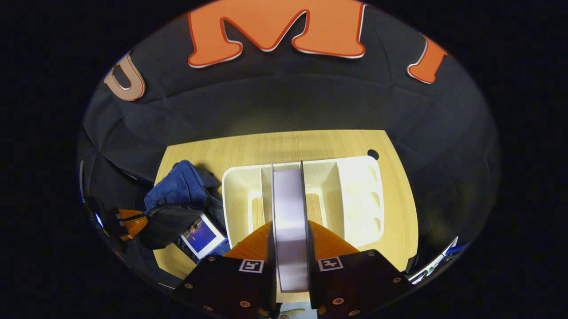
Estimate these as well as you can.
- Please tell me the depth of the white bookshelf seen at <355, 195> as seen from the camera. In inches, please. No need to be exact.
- 10 inches
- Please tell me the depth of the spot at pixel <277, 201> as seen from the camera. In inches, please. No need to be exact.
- 5 inches
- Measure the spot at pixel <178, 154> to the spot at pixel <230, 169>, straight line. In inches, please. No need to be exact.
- 19 inches
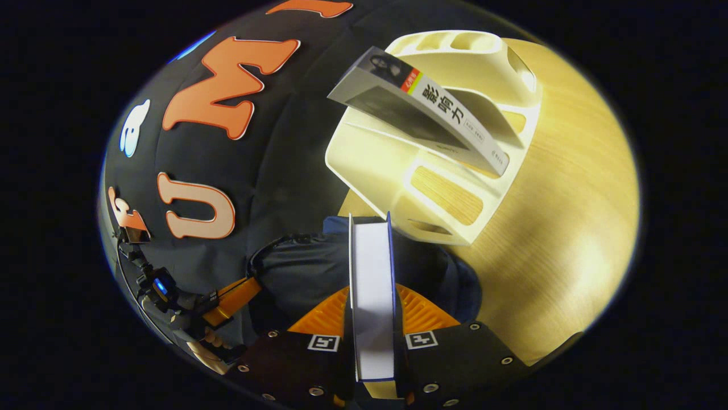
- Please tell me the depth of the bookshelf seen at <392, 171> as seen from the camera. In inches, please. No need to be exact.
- 15 inches
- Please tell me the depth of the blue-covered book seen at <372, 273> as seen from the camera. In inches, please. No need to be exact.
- 5 inches
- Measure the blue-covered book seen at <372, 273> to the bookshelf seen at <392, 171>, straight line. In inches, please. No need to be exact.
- 11 inches
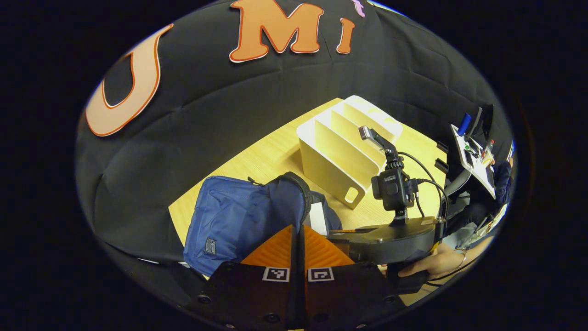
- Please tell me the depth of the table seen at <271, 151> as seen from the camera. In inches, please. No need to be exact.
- 22 inches
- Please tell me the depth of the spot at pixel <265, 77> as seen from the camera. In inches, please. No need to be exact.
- 15 inches
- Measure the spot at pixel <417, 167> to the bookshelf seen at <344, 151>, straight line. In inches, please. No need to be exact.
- 15 inches
